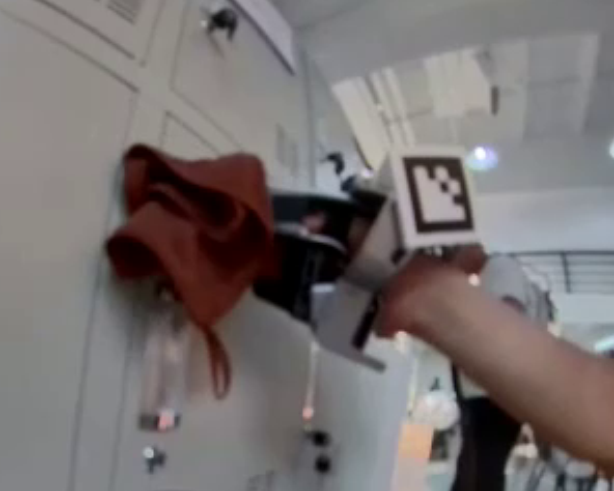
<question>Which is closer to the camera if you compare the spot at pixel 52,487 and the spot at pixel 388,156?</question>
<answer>The spot at pixel 52,487</answer>
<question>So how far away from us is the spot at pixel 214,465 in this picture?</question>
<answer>22.6 centimeters</answer>
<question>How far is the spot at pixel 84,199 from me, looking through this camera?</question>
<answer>16.2 centimeters</answer>
